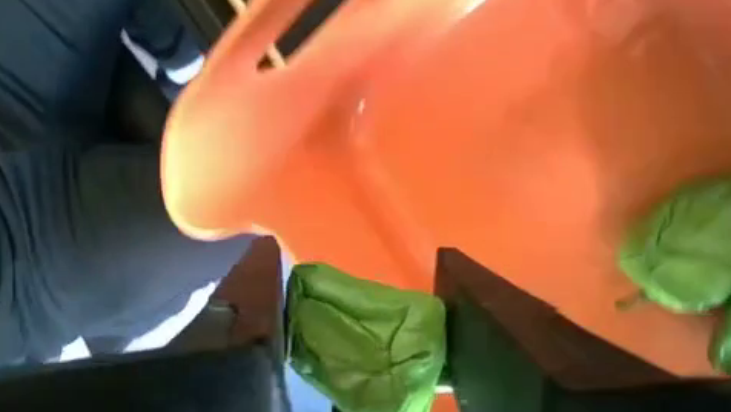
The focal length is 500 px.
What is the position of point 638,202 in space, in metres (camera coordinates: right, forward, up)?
(0.083, 0.155, 0.001)

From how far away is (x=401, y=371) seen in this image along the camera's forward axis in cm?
9.1

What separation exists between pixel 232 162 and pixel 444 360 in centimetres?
9.2

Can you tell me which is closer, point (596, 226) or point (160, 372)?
point (160, 372)

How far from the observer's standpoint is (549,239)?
0.573ft

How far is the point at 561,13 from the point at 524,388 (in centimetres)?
11.8

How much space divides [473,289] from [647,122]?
0.10 m

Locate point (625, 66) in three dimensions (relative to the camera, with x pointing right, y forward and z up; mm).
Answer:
(74, 142, 40)

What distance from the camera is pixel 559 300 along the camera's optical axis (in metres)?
0.18

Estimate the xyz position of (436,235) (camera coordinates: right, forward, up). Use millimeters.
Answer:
(28, 198, -12)

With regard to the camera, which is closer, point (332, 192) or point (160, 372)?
point (160, 372)

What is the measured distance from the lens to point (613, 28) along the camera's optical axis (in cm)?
14.0

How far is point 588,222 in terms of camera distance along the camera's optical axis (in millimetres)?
165

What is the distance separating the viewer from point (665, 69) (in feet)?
0.45

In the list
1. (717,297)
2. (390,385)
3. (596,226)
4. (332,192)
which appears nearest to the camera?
(390,385)

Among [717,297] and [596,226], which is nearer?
[717,297]

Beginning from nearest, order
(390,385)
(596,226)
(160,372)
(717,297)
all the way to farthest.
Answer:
(160,372)
(390,385)
(717,297)
(596,226)

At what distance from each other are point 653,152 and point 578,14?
0.05 m

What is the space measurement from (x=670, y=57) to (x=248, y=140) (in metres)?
0.12

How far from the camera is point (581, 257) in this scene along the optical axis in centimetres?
17.1

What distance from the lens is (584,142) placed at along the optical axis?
0.514 feet

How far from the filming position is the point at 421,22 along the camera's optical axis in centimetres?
16.2

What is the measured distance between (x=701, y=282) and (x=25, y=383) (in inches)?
6.41
